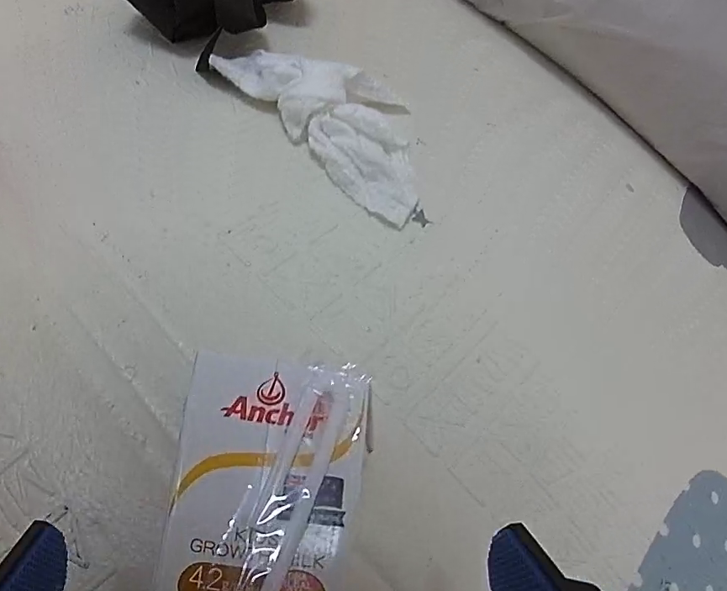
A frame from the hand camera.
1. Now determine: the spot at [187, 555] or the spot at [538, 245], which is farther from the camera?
spot at [538, 245]
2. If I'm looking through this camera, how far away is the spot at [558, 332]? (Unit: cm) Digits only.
22.4
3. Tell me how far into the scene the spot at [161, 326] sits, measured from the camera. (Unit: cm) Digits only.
17.5
